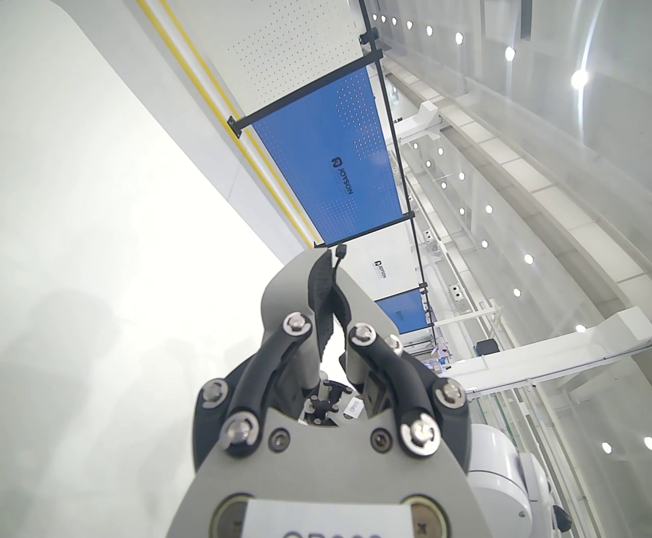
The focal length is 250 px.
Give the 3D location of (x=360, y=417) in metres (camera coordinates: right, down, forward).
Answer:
(0.035, 0.181, 0.293)

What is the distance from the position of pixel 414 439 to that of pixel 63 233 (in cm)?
27.2

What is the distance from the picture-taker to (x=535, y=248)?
4614mm

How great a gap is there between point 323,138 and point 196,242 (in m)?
1.77

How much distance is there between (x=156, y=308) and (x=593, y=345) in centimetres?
583.1

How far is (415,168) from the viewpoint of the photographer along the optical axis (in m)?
6.81

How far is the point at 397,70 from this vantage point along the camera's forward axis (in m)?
6.51

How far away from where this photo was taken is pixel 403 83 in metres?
6.35

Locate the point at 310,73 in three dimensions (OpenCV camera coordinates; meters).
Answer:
(-0.118, -1.053, 1.272)

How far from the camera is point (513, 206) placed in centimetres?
494.4

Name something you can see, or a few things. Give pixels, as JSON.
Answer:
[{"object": "black zip tie", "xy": [341, 252]}]

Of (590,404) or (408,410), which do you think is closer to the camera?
(408,410)

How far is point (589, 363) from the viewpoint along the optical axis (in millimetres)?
3652

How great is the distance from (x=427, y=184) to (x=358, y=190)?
17.366ft

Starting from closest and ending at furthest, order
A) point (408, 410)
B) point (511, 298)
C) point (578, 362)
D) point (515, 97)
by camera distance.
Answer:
point (408, 410), point (578, 362), point (515, 97), point (511, 298)

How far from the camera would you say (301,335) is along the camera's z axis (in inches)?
3.44

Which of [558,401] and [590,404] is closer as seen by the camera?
[590,404]

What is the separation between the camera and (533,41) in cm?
323.5
